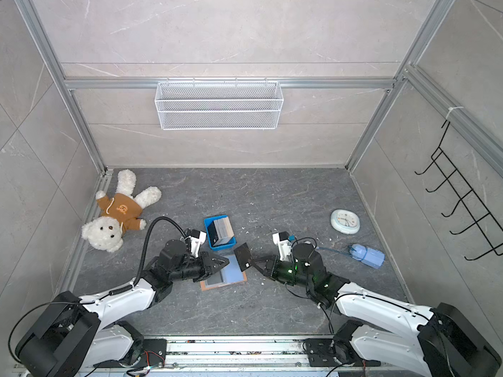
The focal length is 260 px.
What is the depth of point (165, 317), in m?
0.814
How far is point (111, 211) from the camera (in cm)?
97.0
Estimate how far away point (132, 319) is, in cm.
81.3
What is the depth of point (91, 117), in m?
1.067
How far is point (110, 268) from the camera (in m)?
0.915
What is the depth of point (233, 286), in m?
0.879
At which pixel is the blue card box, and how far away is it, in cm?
(219, 228), 96.4 cm
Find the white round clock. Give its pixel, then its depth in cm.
(344, 221), 101.1 cm
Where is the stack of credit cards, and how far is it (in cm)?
(220, 231), 95.4 cm
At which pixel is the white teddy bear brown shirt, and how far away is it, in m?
(121, 211), 0.978 m
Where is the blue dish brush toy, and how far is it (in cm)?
(364, 254), 90.2 cm
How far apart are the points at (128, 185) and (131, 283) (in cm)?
53.9
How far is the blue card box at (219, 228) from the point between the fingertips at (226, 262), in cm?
18.1
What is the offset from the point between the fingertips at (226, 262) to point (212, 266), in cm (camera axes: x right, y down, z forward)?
-4.3, -0.5, -5.9
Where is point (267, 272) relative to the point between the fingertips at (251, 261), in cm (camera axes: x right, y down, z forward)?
3.1, 0.3, -9.6
